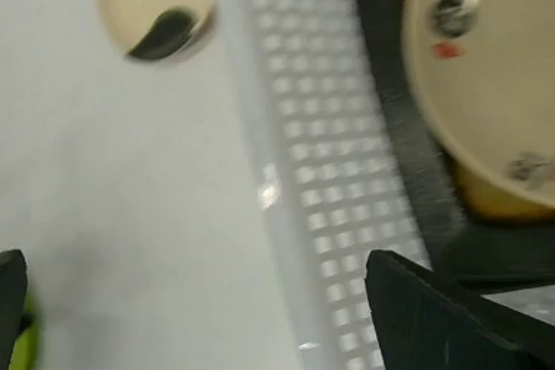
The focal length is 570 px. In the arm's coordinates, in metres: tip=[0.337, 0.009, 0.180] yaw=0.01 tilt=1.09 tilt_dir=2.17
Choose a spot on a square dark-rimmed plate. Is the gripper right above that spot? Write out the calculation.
Square dark-rimmed plate: pixel (488, 251)
Where the gripper would land: (442, 223)
Offset right in the image ≈ 0.019 m
Offset up in the image ≈ -0.011 m
Image right, in the arm's axes = (cos(yaw), sin(yaw)) = (cos(0.01), sin(0.01)) = (1.000, 0.010)
Image up, in the arm's axes = (-sin(yaw), cos(yaw)) = (-0.010, 1.000)
Move = offset right × image right + offset up × image up = 0.019 × (1.000, 0.010) + (-0.011) × (-0.010, 1.000) = (0.019, -0.011) m
Target = tip + move = (0.337, 0.009) + (0.019, -0.011) = (0.356, -0.002) m
Length of the move = √(0.019² + (-0.011)²) = 0.022 m
Lined up (within 0.02 m)? 0.022 ≥ 0.02, so no
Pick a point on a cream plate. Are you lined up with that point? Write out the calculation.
Cream plate: pixel (531, 21)
Where the gripper would land: (442, 223)
Offset right in the image ≈ 0.036 m
Offset up in the image ≈ 0.084 m
Image right, in the arm's axes = (cos(yaw), sin(yaw)) = (cos(0.01), sin(0.01)) = (1.000, 0.010)
Image up, in the arm's axes = (-sin(yaw), cos(yaw)) = (-0.010, 1.000)
Move = offset right × image right + offset up × image up = 0.036 × (1.000, 0.010) + 0.084 × (-0.010, 1.000) = (0.035, 0.084) m
Target = tip + move = (0.337, 0.009) + (0.035, 0.084) = (0.372, 0.093) m
Length of the move = √(0.035² + 0.084²) = 0.091 m
Lined up (within 0.02 m)? 0.091 ≥ 0.02, so no
